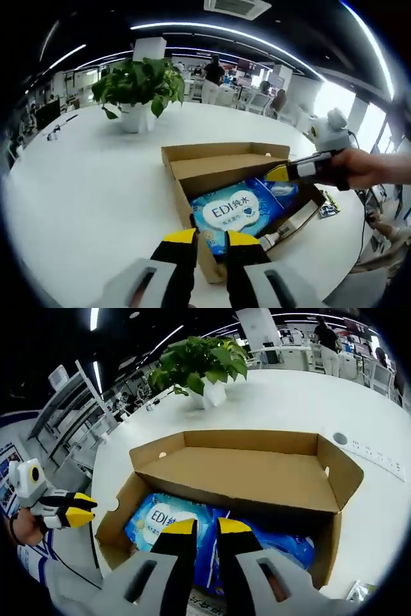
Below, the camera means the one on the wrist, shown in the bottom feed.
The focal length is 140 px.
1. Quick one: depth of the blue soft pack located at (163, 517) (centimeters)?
~19.1 centimeters
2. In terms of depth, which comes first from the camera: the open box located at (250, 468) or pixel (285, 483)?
Pixel (285, 483)
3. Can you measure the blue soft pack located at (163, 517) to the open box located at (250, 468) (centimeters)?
~14.7 centimeters
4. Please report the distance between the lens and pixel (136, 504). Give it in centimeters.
~22.3 centimeters
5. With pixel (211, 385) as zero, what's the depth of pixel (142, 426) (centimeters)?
~29.4 centimeters
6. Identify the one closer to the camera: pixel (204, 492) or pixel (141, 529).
Pixel (204, 492)
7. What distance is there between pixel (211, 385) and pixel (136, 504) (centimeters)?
~42.9 centimeters
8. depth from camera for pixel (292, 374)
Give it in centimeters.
~48.5 centimeters
